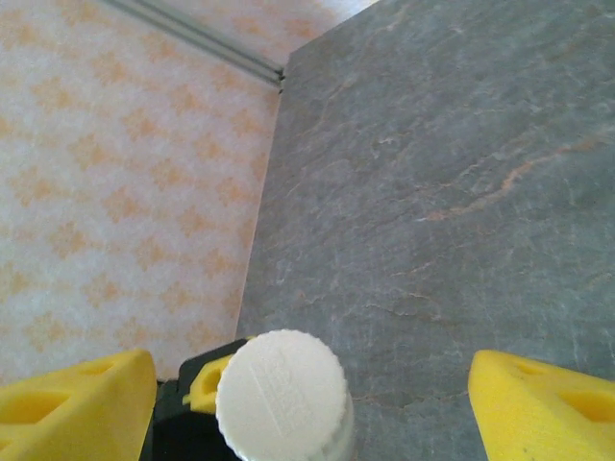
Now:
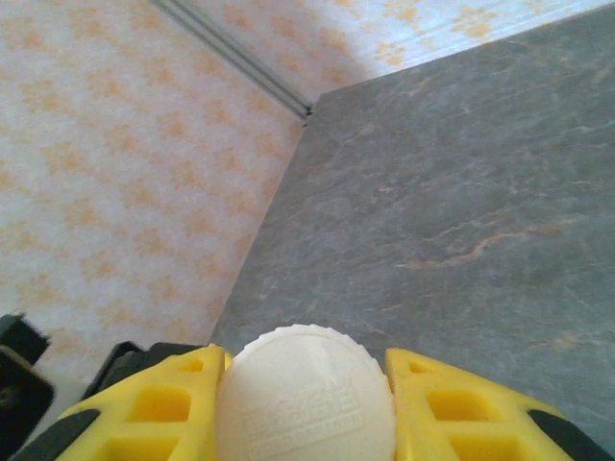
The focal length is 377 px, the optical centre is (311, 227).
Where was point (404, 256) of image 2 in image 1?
[423, 209]
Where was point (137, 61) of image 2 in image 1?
[83, 62]
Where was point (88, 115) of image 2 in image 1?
[47, 133]
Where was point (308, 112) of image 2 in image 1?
[281, 77]
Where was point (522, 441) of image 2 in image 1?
on the gripper
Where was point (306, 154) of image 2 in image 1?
[289, 122]
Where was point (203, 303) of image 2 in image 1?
[220, 301]
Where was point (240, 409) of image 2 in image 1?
on the gripper
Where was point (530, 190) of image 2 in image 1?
[556, 103]
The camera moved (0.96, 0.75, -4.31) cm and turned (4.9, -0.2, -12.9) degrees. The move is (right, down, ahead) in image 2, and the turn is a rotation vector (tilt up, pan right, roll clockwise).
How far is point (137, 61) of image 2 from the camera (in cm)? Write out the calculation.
Same point in image 1: (83, 62)
Lens distortion: small
Corrected for the turn = (83, 62) rotated by (-4.9, 0.2, 12.9) degrees = (131, 55)
Disparity in x = 131 - 137 = -6 px, too small to triangulate
Estimated depth: about 65.6 cm
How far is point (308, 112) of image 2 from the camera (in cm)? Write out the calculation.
Same point in image 1: (281, 77)
Lens distortion: small
Corrected for the turn = (281, 77) rotated by (-4.9, 0.2, 12.9) degrees = (313, 110)
Disparity in x = 313 - 308 = 5 px, too small to triangulate
Estimated depth: about 83.7 cm
